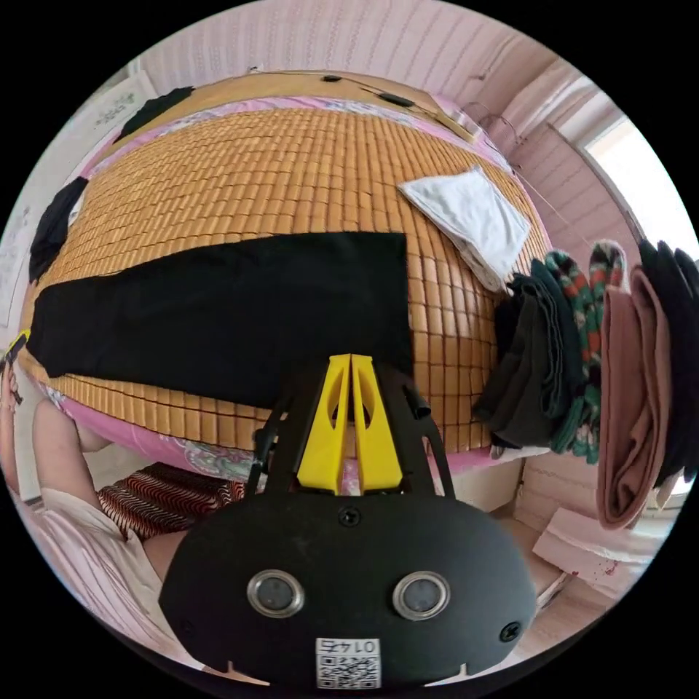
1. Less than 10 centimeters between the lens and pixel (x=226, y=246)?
No.
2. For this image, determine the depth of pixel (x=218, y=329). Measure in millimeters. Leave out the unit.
223
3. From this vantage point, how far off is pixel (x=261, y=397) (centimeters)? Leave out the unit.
22.4
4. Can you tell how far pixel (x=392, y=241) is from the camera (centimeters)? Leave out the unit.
28.1
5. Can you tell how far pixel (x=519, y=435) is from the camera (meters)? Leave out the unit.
0.219
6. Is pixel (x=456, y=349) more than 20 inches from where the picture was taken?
No.
